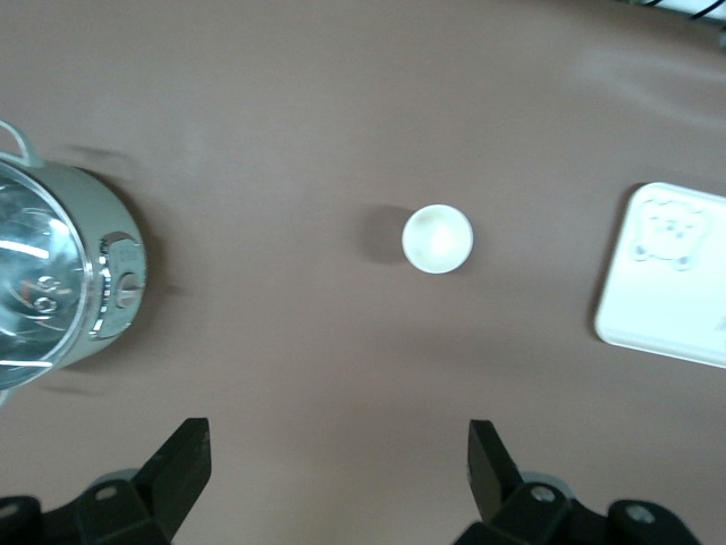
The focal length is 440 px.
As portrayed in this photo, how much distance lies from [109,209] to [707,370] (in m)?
0.810

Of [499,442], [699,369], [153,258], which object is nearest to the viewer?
[499,442]

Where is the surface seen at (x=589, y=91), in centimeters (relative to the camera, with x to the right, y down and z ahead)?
(28.6, -23.9, 56.1)

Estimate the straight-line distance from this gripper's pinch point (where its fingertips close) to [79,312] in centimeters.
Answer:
39.9

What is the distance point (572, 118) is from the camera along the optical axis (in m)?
0.564

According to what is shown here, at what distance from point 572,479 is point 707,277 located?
33.8 centimetres

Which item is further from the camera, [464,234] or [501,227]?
[501,227]

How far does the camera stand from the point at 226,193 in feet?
1.845

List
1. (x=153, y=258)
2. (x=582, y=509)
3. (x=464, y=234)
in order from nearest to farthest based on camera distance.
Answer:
(x=582, y=509) → (x=464, y=234) → (x=153, y=258)

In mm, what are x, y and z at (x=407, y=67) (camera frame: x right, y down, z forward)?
(52, -263, 550)

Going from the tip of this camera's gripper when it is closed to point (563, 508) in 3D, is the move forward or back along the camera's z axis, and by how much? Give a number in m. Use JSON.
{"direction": "back", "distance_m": 0.065}

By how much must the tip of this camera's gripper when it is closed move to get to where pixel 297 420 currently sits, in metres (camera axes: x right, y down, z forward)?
(-0.084, 0.135, 0.439)

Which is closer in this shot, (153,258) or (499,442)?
(499,442)

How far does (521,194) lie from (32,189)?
550 mm

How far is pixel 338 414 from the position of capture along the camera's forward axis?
604mm

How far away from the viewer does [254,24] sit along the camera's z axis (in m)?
0.537

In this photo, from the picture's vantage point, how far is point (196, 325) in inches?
22.93

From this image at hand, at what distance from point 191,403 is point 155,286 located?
16.5cm

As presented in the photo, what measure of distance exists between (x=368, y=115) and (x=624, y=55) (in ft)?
1.105

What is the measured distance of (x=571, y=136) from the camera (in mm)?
567

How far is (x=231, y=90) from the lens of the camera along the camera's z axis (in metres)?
0.547

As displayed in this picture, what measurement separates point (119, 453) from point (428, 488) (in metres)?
0.432

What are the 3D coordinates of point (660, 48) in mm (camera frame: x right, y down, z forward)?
(376, -292, 557)

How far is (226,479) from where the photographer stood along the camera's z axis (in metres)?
0.611

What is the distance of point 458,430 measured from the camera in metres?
0.613

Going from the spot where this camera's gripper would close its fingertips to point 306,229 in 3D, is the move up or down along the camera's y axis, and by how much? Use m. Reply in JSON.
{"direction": "up", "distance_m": 0.124}

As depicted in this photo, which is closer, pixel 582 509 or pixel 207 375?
pixel 582 509
